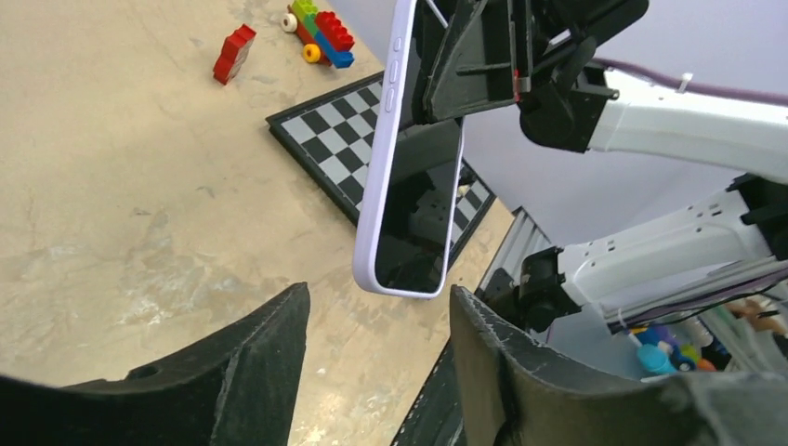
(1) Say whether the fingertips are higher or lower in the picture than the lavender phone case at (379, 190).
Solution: lower
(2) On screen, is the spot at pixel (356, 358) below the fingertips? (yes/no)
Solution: yes
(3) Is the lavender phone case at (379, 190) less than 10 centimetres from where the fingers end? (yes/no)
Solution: yes
